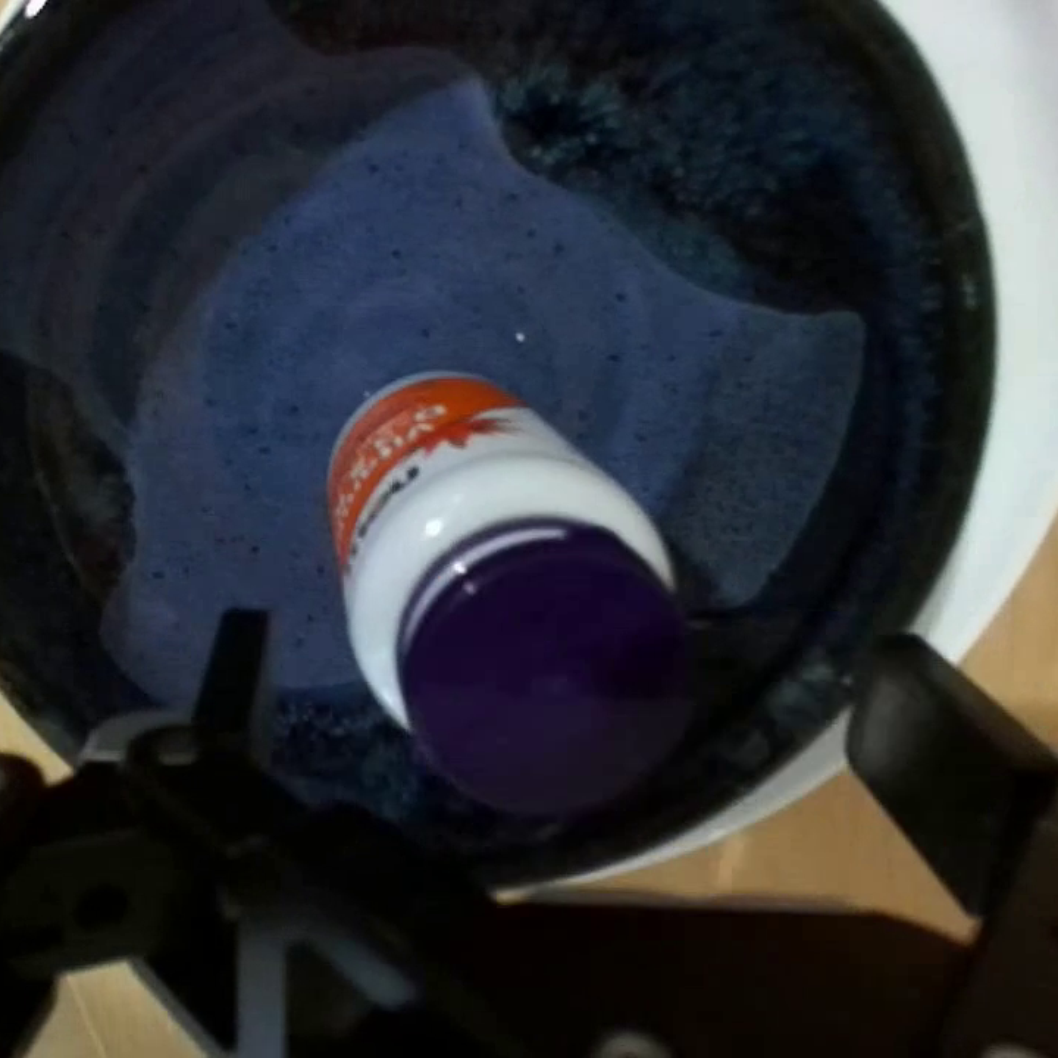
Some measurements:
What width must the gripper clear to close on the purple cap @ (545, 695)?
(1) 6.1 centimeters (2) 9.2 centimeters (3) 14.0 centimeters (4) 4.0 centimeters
4
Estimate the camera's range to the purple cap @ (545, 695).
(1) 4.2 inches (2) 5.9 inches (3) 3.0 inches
2
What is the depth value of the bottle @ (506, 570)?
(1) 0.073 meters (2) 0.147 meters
2
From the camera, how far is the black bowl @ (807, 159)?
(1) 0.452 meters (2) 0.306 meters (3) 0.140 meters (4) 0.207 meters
4
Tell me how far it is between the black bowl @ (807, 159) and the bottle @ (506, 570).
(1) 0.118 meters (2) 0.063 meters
1
